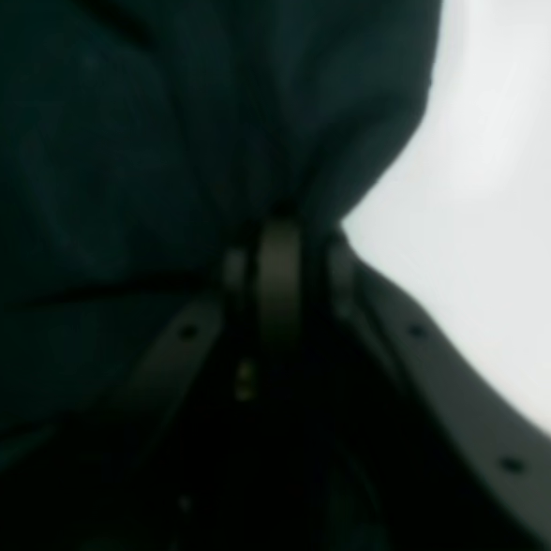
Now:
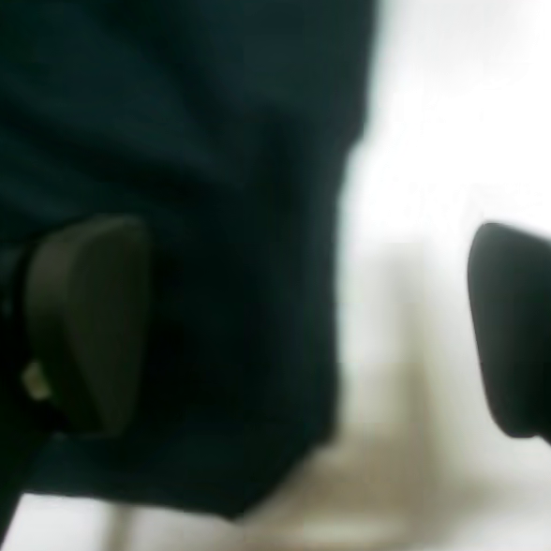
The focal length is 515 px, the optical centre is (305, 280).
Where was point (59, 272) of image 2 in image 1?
moved
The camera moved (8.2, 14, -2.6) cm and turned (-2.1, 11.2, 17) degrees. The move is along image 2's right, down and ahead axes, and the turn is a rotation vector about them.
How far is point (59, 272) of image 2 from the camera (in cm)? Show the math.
In image 1: it moved, so can't triangulate
Depth by eye ~ 7.5 cm
